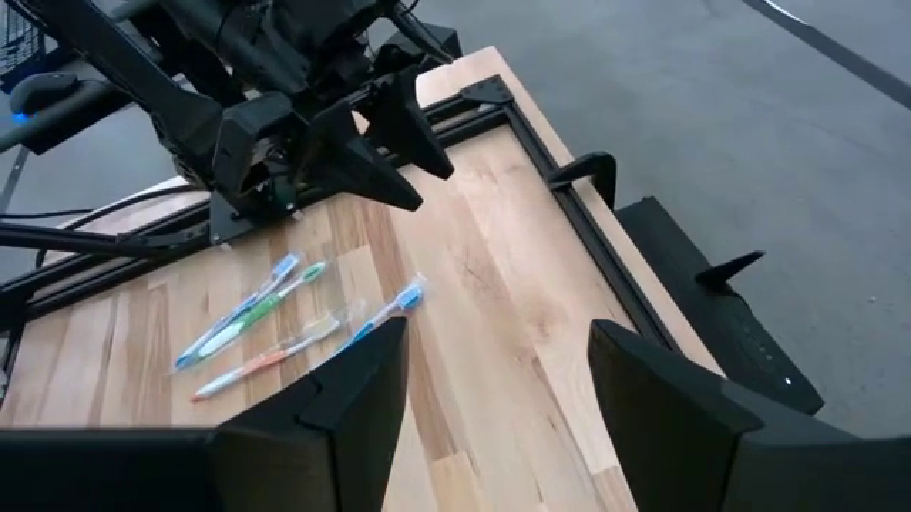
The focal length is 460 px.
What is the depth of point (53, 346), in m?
0.60
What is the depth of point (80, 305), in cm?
62.8
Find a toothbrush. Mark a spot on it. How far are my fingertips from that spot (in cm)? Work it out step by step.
Where the fingertips would meet: at (500, 335), depth ~ 10.9 cm
Toothbrush: at (261, 310), depth ~ 54.9 cm
Forward = object depth - fingertip depth = 54.9 - 10.9 = 44.0 cm
Right of the fingertips ~ -24.3 cm
Down from the fingertips ~ 4.5 cm
Straight-line distance = sqrt(forward**2 + right**2 + down**2) = sqrt(44.0**2 + (-24.3)**2 + 4.5**2) = 50.5 cm
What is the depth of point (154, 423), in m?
0.50
